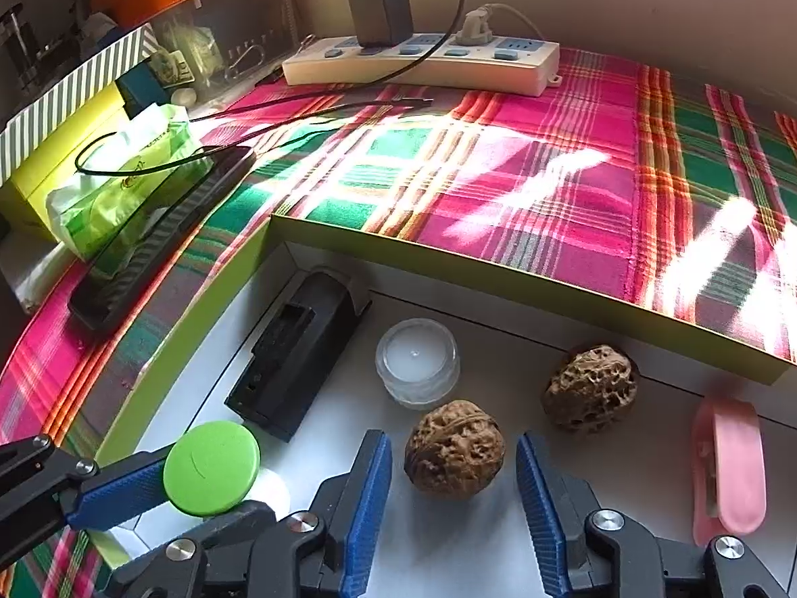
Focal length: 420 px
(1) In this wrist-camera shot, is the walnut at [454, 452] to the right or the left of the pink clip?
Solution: Left
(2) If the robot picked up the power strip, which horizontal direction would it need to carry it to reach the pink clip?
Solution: Right
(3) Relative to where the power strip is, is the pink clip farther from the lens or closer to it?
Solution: Closer
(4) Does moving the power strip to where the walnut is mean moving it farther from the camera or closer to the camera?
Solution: Closer
